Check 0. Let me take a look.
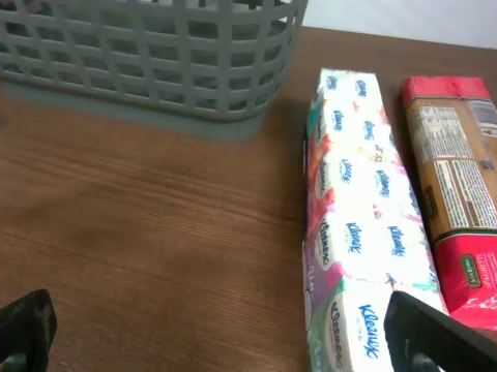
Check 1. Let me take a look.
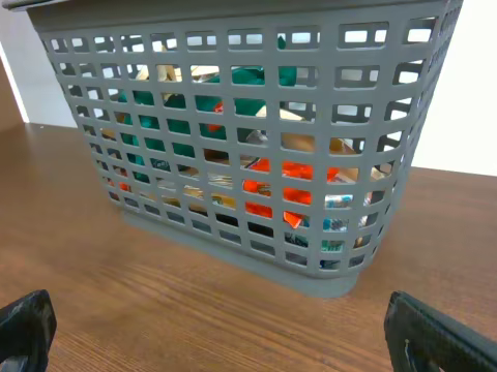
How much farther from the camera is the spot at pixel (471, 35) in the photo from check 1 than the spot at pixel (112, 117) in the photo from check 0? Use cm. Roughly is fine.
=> 11 centimetres.
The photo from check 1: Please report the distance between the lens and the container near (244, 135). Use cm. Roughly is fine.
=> 27 centimetres.
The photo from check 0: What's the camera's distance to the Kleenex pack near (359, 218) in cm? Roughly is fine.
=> 21 centimetres.
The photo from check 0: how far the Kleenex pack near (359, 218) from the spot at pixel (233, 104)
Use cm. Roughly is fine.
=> 16 centimetres.
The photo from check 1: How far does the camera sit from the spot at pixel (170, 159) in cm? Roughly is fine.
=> 32 centimetres.
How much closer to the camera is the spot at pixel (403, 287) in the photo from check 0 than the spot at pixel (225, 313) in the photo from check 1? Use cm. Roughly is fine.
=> 14 centimetres.
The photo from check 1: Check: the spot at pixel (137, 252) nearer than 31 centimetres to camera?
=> No.
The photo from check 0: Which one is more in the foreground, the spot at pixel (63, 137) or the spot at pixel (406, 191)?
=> The spot at pixel (406, 191).
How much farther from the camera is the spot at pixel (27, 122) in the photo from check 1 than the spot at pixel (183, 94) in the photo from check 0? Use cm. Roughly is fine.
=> 67 centimetres.
